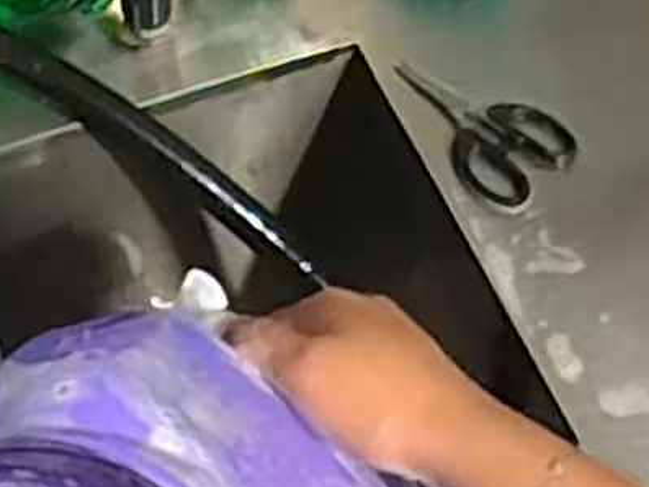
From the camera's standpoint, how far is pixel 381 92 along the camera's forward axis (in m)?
0.676

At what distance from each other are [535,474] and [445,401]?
39 mm

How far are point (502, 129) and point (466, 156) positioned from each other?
0.027 meters

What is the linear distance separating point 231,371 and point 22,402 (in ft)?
0.310

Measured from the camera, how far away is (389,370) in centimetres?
42.7

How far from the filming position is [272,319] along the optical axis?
461 millimetres

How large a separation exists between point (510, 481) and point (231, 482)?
0.363ft

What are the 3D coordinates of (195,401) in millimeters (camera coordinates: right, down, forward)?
(-41, 50, 378)

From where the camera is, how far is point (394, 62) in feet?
2.244

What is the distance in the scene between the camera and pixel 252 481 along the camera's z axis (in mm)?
364

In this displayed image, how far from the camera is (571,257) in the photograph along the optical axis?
61.9 centimetres

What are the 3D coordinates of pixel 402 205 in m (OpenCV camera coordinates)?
(0.046, -0.023, 0.701)

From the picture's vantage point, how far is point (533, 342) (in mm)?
604

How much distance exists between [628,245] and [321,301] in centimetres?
23.7

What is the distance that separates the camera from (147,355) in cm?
37.7

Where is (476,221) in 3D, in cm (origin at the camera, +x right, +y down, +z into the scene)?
(8.1, -1.2, 63.5)

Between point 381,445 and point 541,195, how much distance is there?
0.841 feet

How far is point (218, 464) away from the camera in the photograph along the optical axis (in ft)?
1.157
